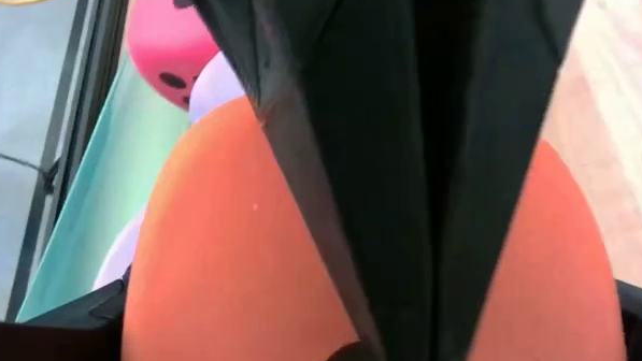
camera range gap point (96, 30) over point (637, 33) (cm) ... 9.5
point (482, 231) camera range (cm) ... 4.8
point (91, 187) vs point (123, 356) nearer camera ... point (123, 356)
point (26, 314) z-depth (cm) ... 22.3
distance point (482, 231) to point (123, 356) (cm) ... 6.2
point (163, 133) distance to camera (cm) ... 26.8
